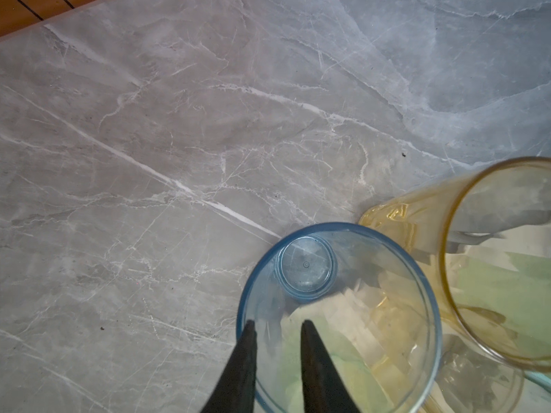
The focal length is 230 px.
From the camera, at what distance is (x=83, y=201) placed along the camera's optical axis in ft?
0.79

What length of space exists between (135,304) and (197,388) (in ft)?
0.33

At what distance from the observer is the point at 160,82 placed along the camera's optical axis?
0.803 ft

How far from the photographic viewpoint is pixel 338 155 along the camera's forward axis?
0.24 metres

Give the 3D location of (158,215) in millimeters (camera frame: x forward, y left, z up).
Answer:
(239, 119, -8)

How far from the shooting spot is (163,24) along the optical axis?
0.25 metres

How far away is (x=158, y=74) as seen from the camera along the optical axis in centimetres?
24.5

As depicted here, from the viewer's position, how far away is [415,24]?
0.795 ft

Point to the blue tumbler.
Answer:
(350,272)

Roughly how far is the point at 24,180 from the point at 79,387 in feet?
0.67

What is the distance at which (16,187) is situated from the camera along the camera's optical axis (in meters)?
0.24

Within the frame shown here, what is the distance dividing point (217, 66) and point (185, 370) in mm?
291

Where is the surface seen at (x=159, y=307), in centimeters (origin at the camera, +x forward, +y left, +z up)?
(23.6, 11.5, -9.5)

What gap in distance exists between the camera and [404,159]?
0.778 ft

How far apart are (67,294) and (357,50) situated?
0.38m
